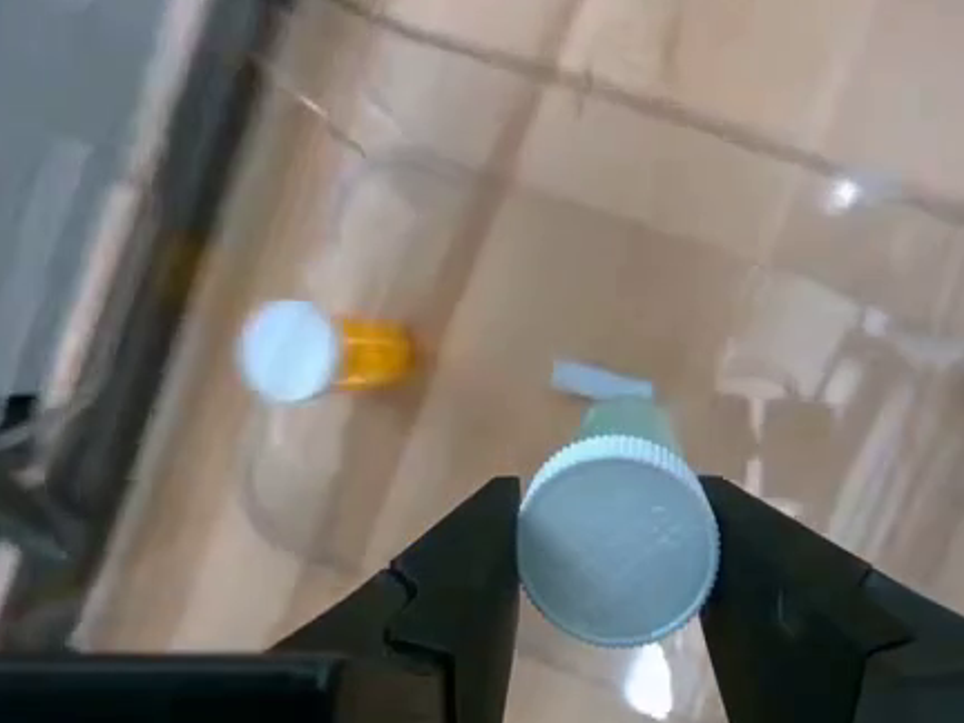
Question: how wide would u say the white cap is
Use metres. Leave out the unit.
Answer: 0.024

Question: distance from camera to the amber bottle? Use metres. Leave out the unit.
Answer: 0.180

